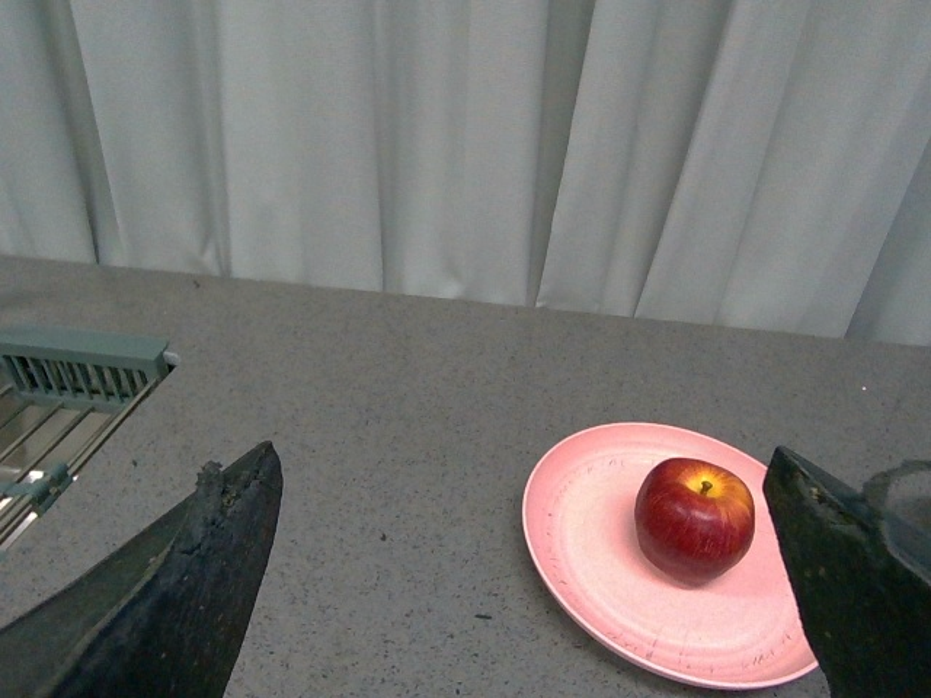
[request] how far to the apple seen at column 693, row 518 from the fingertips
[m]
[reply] My estimate: 0.316 meters.
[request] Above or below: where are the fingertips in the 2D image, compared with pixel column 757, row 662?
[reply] The fingertips appear above pixel column 757, row 662 in the 2D image.
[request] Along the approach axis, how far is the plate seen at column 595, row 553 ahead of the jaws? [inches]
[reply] Still 8.6 inches.
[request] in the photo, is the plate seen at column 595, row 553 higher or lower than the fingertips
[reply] In the photo, the plate seen at column 595, row 553 appears lower than the fingertips.
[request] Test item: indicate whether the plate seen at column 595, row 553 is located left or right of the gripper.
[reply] Right for the plate seen at column 595, row 553.
